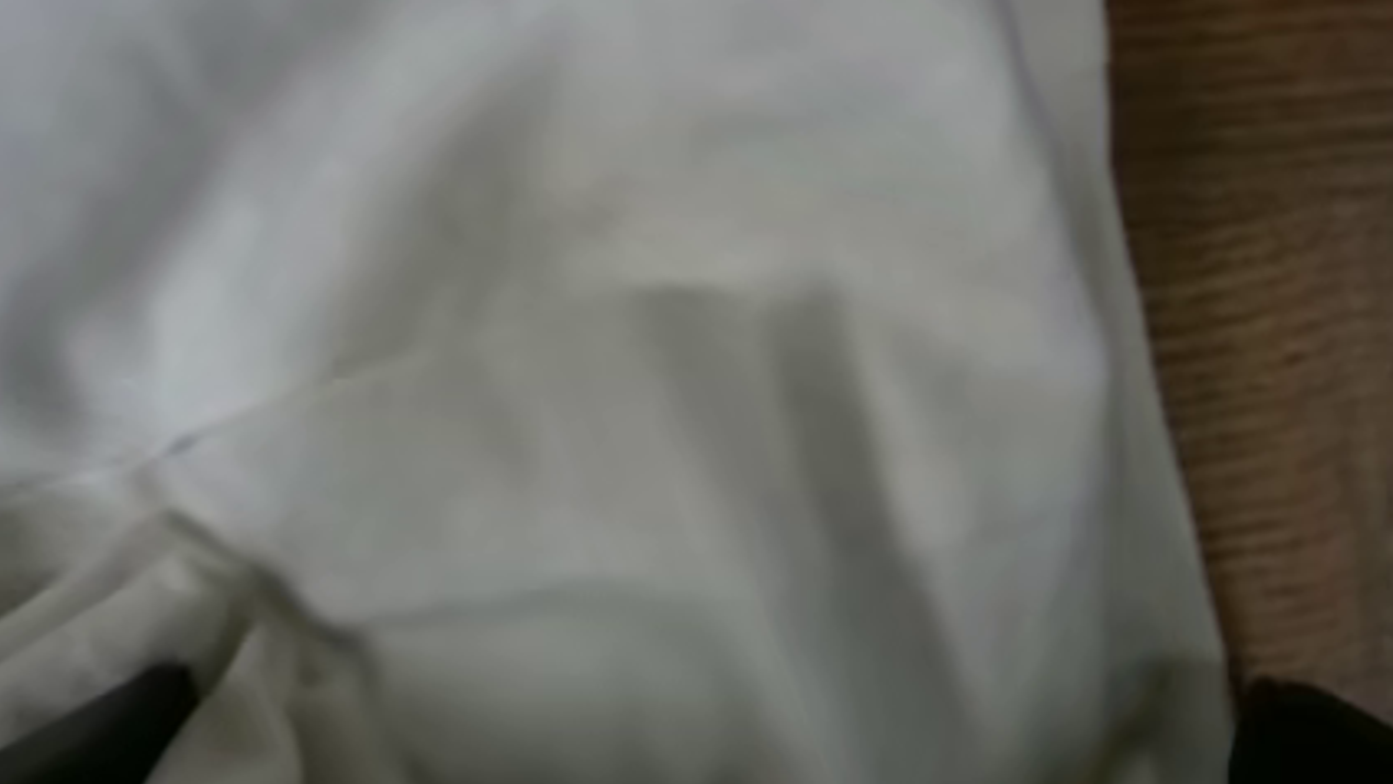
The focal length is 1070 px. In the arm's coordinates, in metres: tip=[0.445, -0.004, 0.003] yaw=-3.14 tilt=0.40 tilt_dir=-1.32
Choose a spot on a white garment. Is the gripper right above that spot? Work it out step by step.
White garment: at (406, 186)
Going straight down, the gripper lands at: (742, 722)
Offset right in the image ~ -0.030 m
Offset up in the image ~ 0.048 m
Image right, in the arm's axes = (cos(yaw), sin(yaw)) = (cos(-3.14), sin(-3.14)) = (-1.000, -0.002)
Image up, in the arm's axes = (-sin(yaw), cos(yaw)) = (0.002, -1.000)
Move = offset right * image right + offset up * image up = -0.030 * (-1.000, -0.002) + 0.048 * (0.002, -1.000) = (0.030, -0.048) m
New position = tip + move = (0.445, -0.004) + (0.030, -0.048) = (0.475, -0.052) m
Length of the move = sqrt(0.030**2 + (-0.048)**2) = 0.057 m
Lined up (within 0.02 m)? 0.057 >= 0.02, so no
